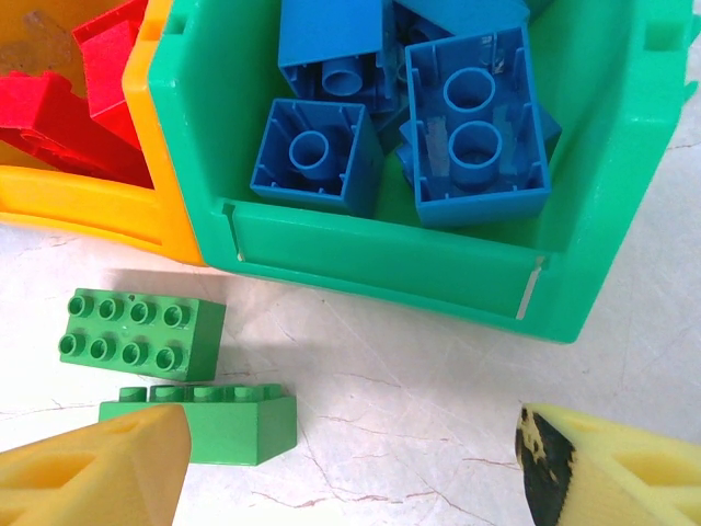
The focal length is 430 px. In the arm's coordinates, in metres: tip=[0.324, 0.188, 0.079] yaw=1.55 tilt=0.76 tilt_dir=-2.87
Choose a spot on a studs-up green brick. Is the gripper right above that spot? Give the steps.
Studs-up green brick: at (161, 336)
Where the gripper would land: (400, 408)
Gap right in the picture ≈ -0.090 m
Gap up in the picture ≈ 0.027 m
Picture right, in the arm's axes = (cos(yaw), sin(yaw)) = (cos(1.55), sin(1.55)) = (0.021, 1.000)
Picture up, in the arm's axes = (-sin(yaw), cos(yaw)) = (-1.000, 0.021)
Move = gap right × picture right + gap up × picture up = -0.090 × (0.021, 1.000) + 0.027 × (-1.000, 0.021) = (-0.029, -0.089) m
New position = tip + move = (0.324, 0.188) + (-0.029, -0.089) = (0.295, 0.099) m
Length of the move = √((-0.029)² + (-0.089)²) = 0.094 m
Lined up (within 0.02 m)? 0.094 ≥ 0.02, so no
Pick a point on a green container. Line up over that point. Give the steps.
Green container: at (609, 59)
Where the gripper would land: (400, 408)
Gap right in the picture ≈ 0.061 m
Gap up in the picture ≈ 0.079 m
Picture right, in the arm's axes = (cos(yaw), sin(yaw)) = (cos(1.55), sin(1.55)) = (0.021, 1.000)
Picture up, in the arm's axes = (-sin(yaw), cos(yaw)) = (-1.000, 0.021)
Move = gap right × picture right + gap up × picture up = 0.061 × (0.021, 1.000) + 0.079 × (-1.000, 0.021) = (-0.078, 0.063) m
New position = tip + move = (0.324, 0.188) + (-0.078, 0.063) = (0.246, 0.251) m
Length of the move = √((-0.078)² + 0.063²) = 0.100 m
Lined up to begin with (within 0.02 m)? 0.100 ≥ 0.02, so no
